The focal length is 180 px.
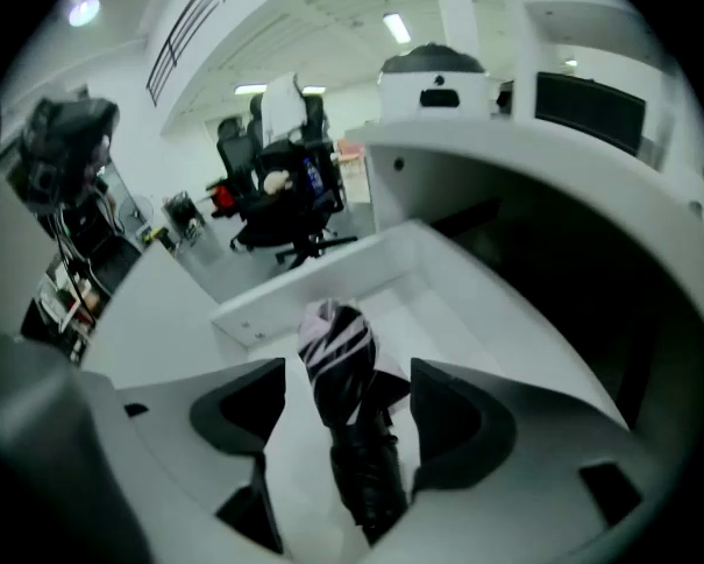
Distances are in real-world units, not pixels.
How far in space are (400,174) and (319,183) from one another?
33.16 inches

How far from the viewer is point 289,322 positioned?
227 millimetres

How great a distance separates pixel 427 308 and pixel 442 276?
45mm

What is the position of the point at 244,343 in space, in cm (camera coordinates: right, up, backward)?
(-15.1, -8.8, -21.9)

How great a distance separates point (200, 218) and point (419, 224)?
407.3 centimetres

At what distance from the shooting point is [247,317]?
197 mm

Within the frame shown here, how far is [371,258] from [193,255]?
288.7 centimetres

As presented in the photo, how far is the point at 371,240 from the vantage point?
0.209 meters

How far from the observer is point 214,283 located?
143.0 centimetres

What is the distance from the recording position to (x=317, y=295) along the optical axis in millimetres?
219

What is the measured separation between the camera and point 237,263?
153.0 centimetres

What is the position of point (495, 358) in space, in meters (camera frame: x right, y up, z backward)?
(0.160, -0.086, -0.158)

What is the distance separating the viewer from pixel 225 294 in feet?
4.265

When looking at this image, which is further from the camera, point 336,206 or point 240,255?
point 240,255

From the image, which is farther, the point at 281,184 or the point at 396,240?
the point at 281,184

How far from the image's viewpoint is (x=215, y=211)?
52.79 inches

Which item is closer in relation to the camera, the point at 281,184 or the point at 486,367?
the point at 486,367

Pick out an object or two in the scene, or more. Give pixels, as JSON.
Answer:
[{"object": "umbrella", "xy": [345, 365]}]
